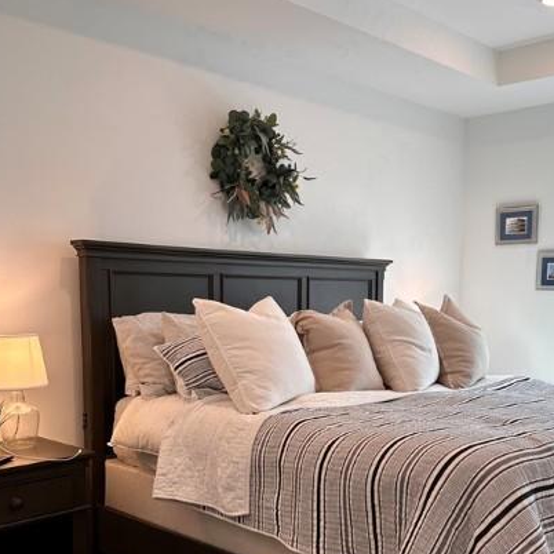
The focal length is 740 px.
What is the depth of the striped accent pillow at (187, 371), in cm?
296.7
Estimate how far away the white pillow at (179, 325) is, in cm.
309.8
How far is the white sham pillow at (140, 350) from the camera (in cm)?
316.6
